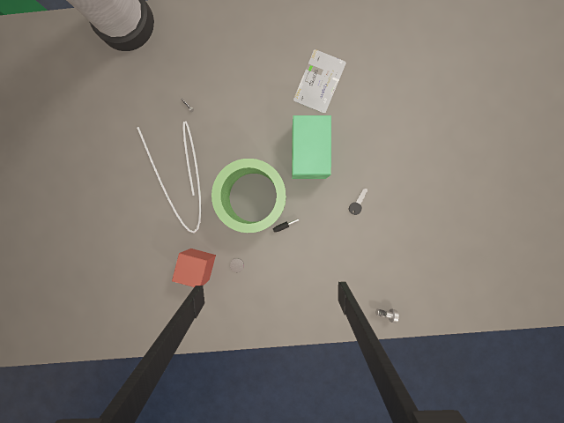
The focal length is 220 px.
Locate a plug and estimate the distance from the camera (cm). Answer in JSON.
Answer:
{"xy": [284, 226], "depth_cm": 33.5}

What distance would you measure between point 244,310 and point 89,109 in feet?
1.32

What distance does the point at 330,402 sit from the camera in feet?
3.87

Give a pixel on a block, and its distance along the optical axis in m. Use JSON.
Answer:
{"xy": [311, 147], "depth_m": 0.301}

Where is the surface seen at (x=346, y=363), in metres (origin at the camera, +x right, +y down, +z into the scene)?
(0.346, 0.812, 1.177)

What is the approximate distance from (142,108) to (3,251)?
31.9cm

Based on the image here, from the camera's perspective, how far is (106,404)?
120.2 cm

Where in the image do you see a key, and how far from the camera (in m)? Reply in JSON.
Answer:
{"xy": [357, 204], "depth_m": 0.340}

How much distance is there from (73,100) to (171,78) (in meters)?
0.16

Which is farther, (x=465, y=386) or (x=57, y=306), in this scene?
(x=465, y=386)

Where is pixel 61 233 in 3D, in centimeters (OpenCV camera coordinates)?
(-35.2, 3.6, 35.2)

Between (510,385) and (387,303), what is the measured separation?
5.039 ft

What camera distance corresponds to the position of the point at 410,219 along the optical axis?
0.34 metres

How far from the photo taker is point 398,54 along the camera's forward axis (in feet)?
1.12

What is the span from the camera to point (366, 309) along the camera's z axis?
344 mm

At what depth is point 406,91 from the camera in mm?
340

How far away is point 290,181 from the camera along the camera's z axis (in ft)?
1.13

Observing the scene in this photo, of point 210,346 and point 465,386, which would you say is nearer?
point 210,346

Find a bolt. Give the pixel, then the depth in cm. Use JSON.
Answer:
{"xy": [389, 315], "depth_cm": 32.9}

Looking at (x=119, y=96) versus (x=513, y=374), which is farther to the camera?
(x=513, y=374)

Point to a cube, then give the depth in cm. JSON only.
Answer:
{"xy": [193, 267], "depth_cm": 30.7}

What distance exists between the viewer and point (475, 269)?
13.40 inches

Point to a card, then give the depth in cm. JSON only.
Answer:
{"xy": [319, 81], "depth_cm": 34.2}
